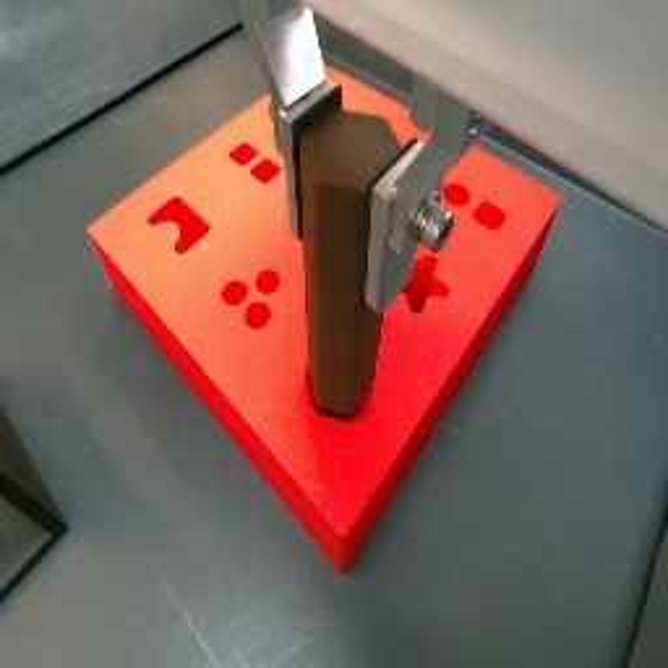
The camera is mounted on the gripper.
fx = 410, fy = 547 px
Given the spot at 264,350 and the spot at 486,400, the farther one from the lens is the spot at 486,400.
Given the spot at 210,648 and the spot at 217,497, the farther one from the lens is the spot at 217,497.
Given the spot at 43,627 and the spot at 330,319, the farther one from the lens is the spot at 43,627.
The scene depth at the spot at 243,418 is 0.203 metres.
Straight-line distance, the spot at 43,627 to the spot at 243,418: 0.131 metres.
